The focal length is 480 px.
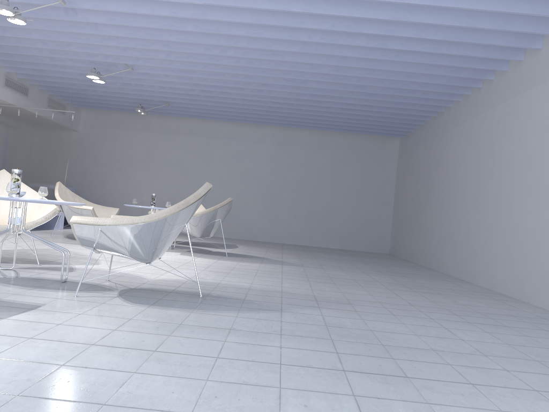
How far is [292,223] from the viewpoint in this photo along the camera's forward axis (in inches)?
407

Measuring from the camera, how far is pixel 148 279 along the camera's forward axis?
3654 mm

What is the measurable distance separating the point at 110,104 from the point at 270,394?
30.1 feet

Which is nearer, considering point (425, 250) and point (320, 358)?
point (320, 358)

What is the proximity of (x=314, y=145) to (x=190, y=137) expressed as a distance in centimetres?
273

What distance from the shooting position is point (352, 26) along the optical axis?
15.3 feet

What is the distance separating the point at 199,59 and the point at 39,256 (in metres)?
3.17

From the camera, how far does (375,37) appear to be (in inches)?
198

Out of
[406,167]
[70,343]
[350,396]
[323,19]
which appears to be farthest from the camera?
[406,167]

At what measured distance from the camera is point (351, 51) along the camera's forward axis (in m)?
5.38

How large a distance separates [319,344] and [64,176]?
682 centimetres

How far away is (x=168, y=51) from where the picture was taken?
20.1ft

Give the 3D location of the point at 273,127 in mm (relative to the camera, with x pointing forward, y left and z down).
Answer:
(10398, 29, -1718)

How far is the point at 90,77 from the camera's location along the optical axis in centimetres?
662

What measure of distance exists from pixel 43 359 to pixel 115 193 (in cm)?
919

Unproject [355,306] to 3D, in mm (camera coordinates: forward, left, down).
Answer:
(3337, -566, 705)

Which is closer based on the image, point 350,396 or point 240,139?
point 350,396

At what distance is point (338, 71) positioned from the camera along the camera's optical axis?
6078 mm

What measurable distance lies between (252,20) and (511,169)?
310 cm

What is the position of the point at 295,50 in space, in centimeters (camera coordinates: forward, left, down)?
(539, -24, -176)

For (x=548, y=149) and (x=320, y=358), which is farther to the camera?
(x=548, y=149)

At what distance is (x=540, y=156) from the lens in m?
4.48

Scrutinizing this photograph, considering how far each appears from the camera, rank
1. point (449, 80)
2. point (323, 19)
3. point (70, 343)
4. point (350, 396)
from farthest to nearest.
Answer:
point (449, 80) → point (323, 19) → point (70, 343) → point (350, 396)
